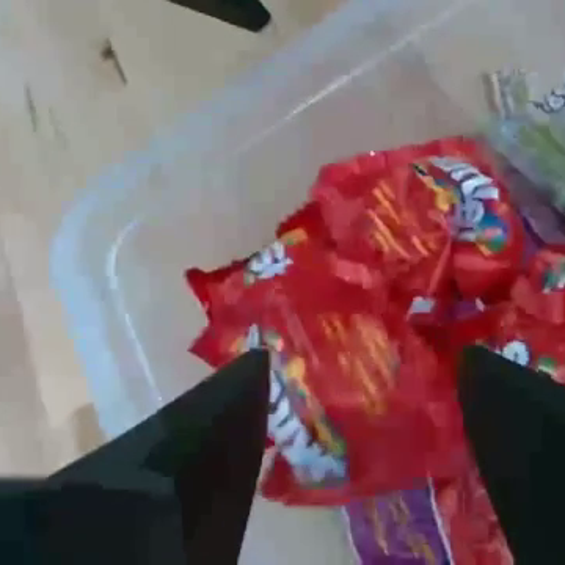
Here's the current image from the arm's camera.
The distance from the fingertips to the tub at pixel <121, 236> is 16.1 cm.
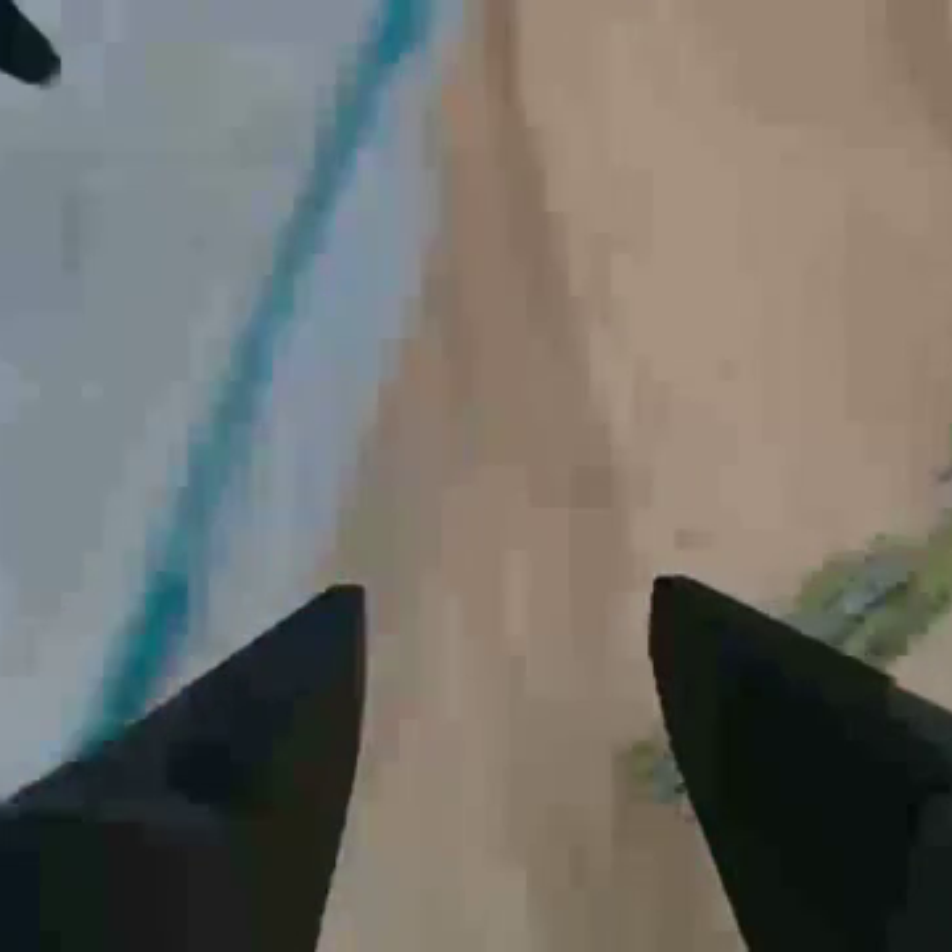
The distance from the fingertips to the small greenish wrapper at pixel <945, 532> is 10.5 cm.
